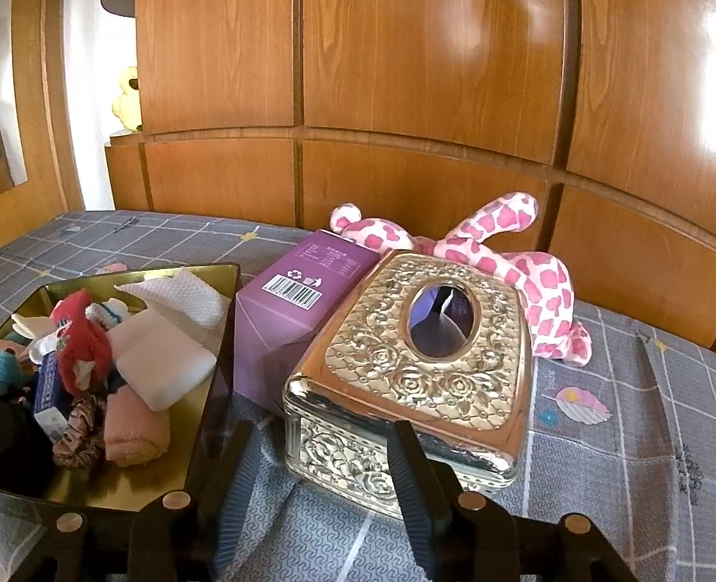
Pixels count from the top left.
Farther one, pixel (426, 324) or the tissue box at (415, 368)?
pixel (426, 324)
